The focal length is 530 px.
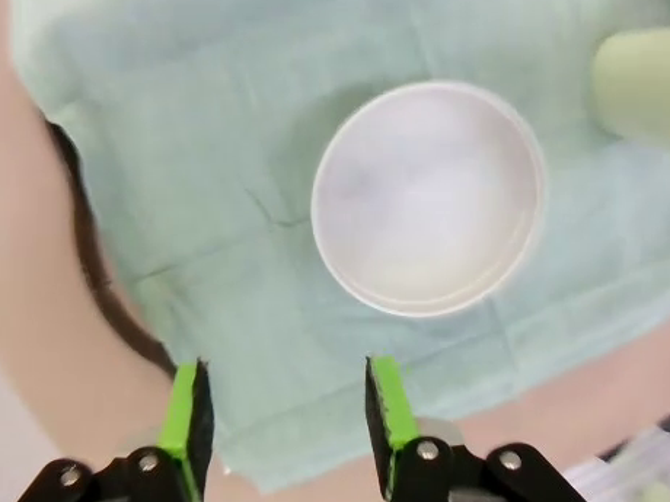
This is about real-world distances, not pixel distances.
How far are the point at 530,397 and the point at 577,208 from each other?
0.148 meters

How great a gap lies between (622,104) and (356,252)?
175 millimetres

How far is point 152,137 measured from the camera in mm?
264

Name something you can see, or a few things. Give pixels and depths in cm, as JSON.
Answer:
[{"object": "bowl", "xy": [428, 198], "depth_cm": 29.5}]

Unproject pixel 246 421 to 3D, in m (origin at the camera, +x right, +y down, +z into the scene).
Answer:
(-0.055, 0.107, 0.316)

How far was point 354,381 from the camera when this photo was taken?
0.323 meters

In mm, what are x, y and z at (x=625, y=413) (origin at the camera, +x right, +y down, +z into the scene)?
(249, 140, 393)

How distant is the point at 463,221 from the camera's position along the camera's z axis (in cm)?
29.6

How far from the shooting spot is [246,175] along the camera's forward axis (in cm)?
27.9

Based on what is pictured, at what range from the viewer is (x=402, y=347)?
32.2 cm

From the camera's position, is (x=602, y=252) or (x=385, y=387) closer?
(x=385, y=387)

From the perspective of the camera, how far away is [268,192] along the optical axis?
28.4cm

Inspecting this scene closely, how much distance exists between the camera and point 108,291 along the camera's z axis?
0.861 ft

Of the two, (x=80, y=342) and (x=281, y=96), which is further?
(x=80, y=342)

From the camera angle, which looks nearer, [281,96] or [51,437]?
[281,96]

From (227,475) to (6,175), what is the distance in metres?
0.250

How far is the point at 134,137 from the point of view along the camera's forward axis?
10.31 inches
